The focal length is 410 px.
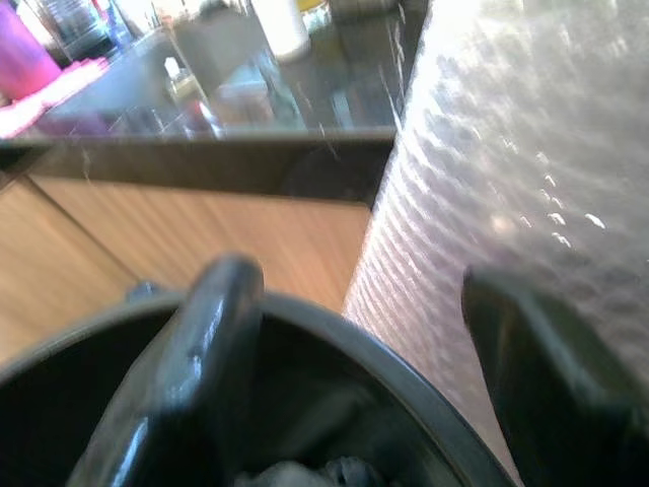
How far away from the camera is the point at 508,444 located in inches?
3.47

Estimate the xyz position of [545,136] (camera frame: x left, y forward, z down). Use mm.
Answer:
(-51, 96, -25)

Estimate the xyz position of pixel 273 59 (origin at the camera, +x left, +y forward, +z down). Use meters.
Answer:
(0.076, 0.570, -0.255)

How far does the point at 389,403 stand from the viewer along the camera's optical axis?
0.12 metres

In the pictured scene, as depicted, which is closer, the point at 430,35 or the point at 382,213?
the point at 430,35

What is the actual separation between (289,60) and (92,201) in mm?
602

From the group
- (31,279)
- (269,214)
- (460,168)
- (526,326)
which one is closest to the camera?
(526,326)

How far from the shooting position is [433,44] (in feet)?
0.40

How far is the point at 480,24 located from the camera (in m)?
0.10

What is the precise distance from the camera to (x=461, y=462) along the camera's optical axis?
0.296 ft

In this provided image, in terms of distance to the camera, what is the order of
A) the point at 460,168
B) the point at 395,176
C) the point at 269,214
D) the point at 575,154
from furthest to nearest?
1. the point at 269,214
2. the point at 395,176
3. the point at 460,168
4. the point at 575,154

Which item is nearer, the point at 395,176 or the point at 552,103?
the point at 552,103

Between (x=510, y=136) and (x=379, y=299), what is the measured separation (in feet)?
0.34

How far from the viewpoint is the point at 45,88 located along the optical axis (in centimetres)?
96.2

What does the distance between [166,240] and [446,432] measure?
0.87 m

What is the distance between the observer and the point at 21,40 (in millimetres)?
943

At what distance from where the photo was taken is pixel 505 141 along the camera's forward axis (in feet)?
0.34

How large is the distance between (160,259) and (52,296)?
0.33m

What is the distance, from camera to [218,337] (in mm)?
67

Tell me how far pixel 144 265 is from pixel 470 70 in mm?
1095

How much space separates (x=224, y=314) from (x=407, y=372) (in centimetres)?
6.3

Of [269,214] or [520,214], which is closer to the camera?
[520,214]

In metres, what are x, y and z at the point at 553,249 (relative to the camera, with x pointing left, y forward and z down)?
(-0.057, 0.104, 0.002)
